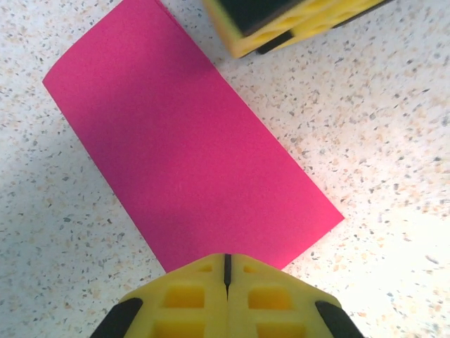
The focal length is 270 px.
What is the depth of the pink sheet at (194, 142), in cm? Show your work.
Real span ≈ 9.7 cm
Edge pixels: (122, 204), (242, 101)
Span in the image = sqrt((242 - 122)^2 + (204 - 101)^2) = 158 px
Distance = focal length * real span / span in the image = 270 * 9.7 / 158 = 16.6 cm
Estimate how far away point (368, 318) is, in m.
0.141
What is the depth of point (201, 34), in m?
0.175
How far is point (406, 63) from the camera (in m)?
0.154
